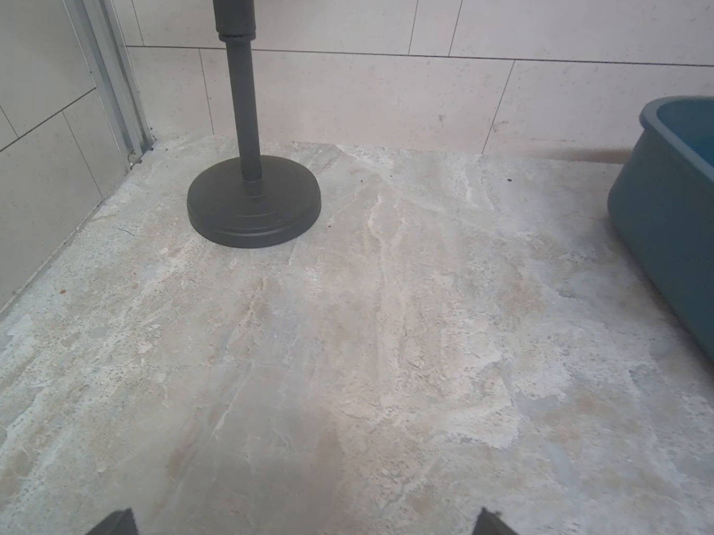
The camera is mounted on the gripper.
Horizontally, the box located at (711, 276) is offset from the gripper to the right.
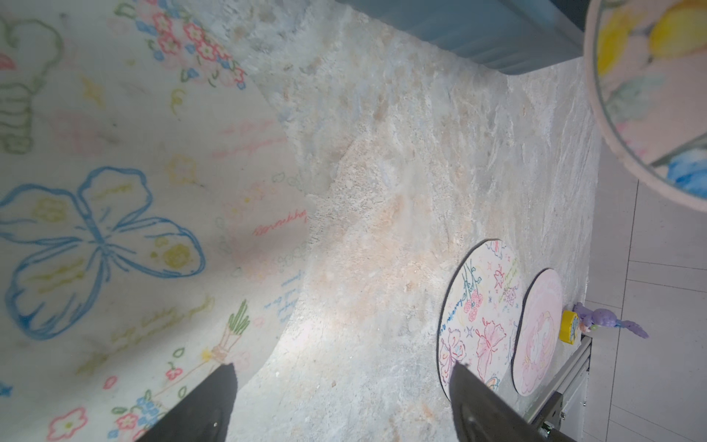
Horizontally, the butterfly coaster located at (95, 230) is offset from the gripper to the left.
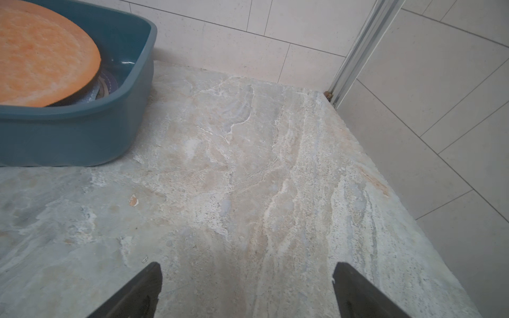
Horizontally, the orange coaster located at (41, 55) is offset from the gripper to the left.
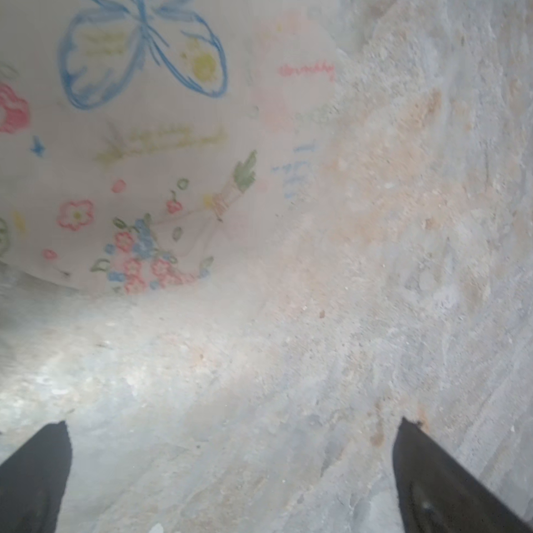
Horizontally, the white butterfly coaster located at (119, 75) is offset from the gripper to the left.
